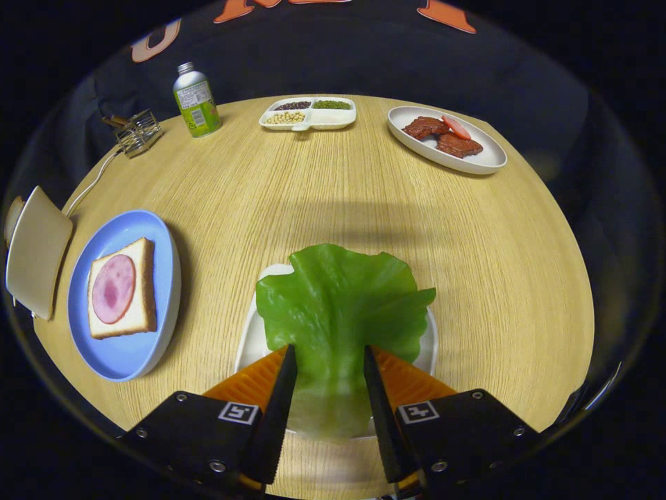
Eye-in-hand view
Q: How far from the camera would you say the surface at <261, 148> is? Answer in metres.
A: 0.297 m
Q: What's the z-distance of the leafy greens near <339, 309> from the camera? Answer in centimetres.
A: 14.4 cm
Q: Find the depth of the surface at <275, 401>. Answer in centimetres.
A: 7.5 cm
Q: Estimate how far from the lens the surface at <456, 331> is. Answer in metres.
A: 0.160 m
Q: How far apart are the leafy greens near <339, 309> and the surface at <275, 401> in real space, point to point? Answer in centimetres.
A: 8.1 cm
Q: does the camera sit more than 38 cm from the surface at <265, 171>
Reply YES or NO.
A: NO
